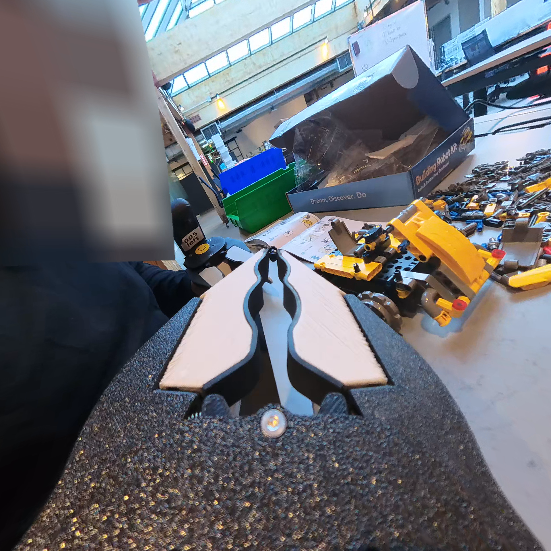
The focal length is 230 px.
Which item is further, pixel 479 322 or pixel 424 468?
pixel 479 322

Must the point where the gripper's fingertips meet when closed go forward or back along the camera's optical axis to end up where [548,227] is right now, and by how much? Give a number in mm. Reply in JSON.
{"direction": "forward", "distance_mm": 54}

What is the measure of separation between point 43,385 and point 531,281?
1.327 feet

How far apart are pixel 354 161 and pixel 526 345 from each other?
1.428 ft

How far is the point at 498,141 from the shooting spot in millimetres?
445

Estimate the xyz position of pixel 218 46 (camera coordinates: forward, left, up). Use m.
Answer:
(4.152, 1.028, 4.110)

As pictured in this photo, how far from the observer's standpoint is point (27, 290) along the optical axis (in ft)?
0.735

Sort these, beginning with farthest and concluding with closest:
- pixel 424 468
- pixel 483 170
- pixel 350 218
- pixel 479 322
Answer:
pixel 350 218 > pixel 483 170 > pixel 479 322 > pixel 424 468

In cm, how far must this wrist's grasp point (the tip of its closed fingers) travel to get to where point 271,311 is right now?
15.5

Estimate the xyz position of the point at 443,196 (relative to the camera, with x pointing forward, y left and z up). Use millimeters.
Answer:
(337, -245, 115)

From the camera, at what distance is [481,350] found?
0.153 m

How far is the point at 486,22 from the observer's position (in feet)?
9.961

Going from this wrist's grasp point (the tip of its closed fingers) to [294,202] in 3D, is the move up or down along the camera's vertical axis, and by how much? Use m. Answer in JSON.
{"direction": "up", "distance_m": 0.175}

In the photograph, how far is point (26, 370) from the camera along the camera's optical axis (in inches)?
7.78

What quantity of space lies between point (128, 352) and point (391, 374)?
0.992ft

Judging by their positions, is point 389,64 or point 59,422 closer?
point 59,422

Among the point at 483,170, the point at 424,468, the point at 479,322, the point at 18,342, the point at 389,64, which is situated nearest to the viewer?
the point at 424,468

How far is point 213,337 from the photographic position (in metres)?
0.077

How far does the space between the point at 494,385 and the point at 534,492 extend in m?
0.049

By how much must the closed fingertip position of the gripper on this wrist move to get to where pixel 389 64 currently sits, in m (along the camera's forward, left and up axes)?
(0.162, -0.155, 0.273)

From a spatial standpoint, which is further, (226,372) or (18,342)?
(18,342)

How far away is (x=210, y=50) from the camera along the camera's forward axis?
163.39 inches

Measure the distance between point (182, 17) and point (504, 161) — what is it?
21.965ft

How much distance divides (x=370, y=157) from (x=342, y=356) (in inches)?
16.67

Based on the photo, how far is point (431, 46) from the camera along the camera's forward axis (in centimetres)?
254.5

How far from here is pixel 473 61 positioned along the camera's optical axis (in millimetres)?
3100

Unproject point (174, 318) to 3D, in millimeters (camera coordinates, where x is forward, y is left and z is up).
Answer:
(85, 37, -16)
